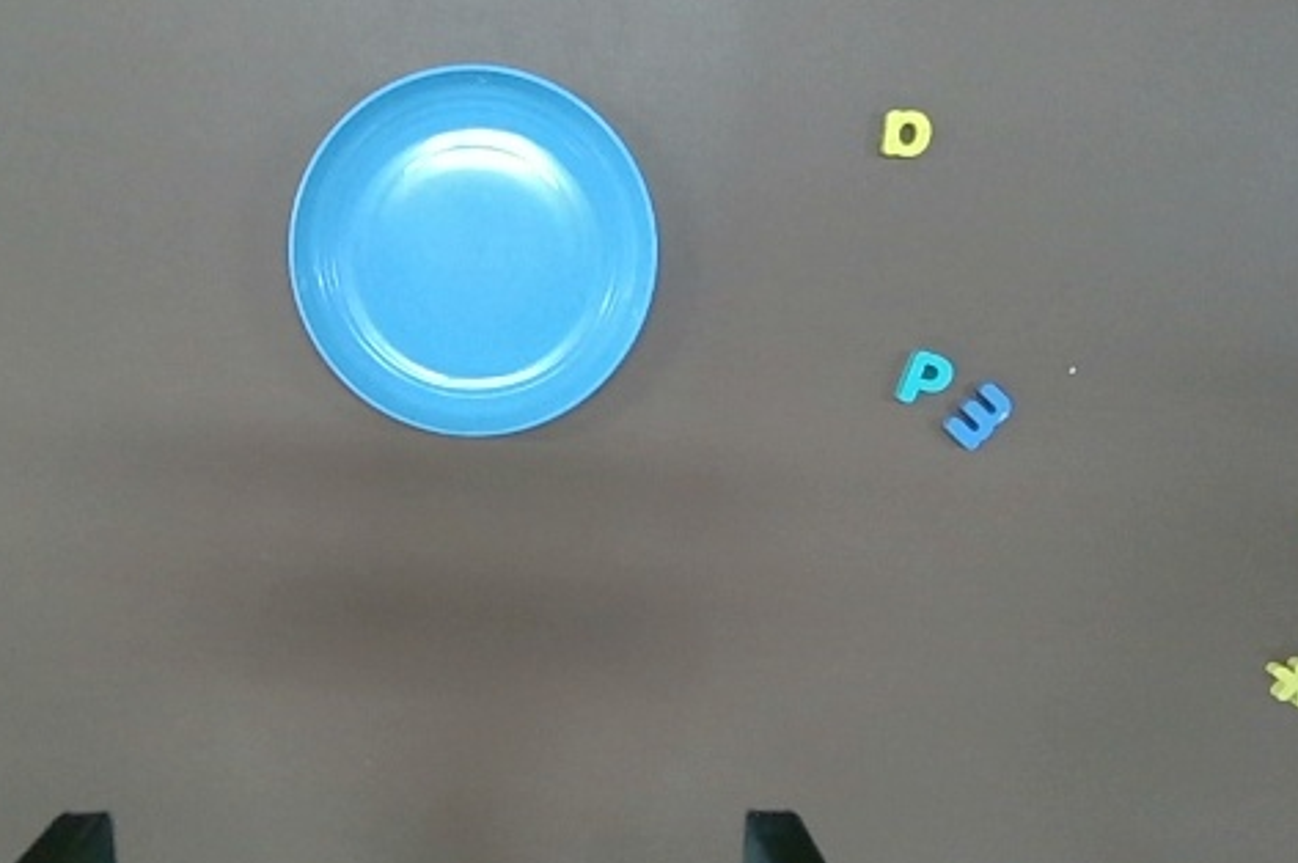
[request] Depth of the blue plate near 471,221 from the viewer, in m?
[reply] I'd estimate 0.583 m.
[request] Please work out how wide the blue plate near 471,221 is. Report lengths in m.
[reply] Probably around 0.196 m.
